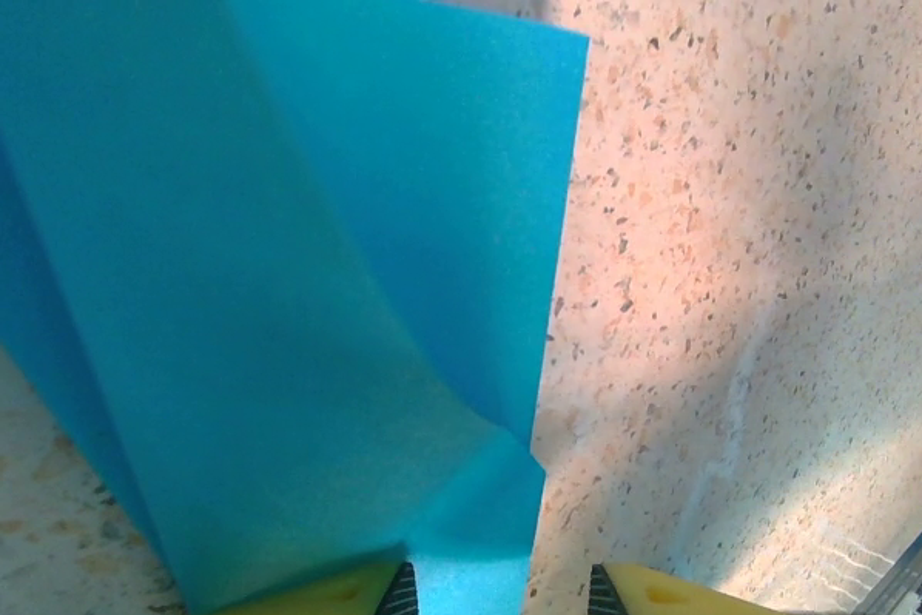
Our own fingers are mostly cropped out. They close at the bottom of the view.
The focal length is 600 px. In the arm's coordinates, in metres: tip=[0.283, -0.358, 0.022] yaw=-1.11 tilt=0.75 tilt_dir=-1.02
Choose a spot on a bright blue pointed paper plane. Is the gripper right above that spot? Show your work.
Bright blue pointed paper plane: pixel (282, 211)
Going straight down, the gripper lands at: (468, 563)
Gap right in the picture ≈ -0.023 m
Gap up in the picture ≈ 0.059 m
Picture right, in the arm's axes = (cos(yaw), sin(yaw)) = (cos(-1.11), sin(-1.11)) = (0.445, -0.896)
Picture up, in the arm's axes = (-sin(yaw), cos(yaw)) = (0.896, 0.445)
Move = gap right · picture right + gap up · picture up = -0.023 · (0.445, -0.896) + 0.059 · (0.896, 0.445) = (0.043, 0.047) m
Goal = tip + move = (0.283, -0.358) + (0.043, 0.047) = (0.326, -0.311) m
Length of the move = √(0.043² + 0.047²) = 0.064 m
Lined up (within 0.02 m)? 0.064 ≥ 0.02, so no
